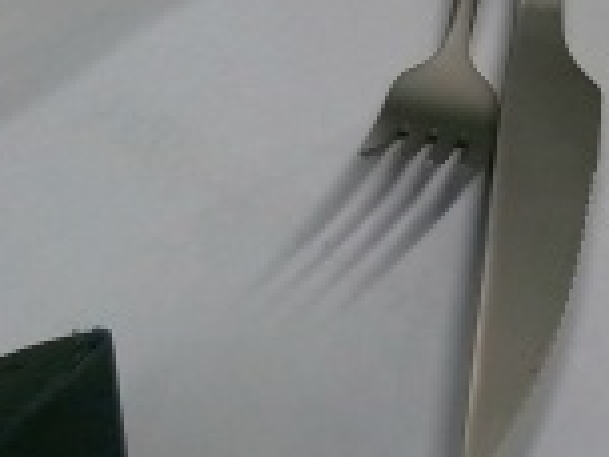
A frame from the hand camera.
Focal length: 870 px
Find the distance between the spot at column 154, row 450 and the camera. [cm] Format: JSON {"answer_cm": 13.4}
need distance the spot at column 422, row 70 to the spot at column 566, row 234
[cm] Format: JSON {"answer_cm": 5.5}
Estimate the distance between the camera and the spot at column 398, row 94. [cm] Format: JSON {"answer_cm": 18.3}
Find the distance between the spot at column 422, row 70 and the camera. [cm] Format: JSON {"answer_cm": 18.9}
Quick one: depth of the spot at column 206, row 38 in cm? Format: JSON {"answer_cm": 19.9}
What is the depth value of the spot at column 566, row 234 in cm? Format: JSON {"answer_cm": 15.1}
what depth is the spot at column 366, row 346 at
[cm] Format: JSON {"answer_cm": 14.5}
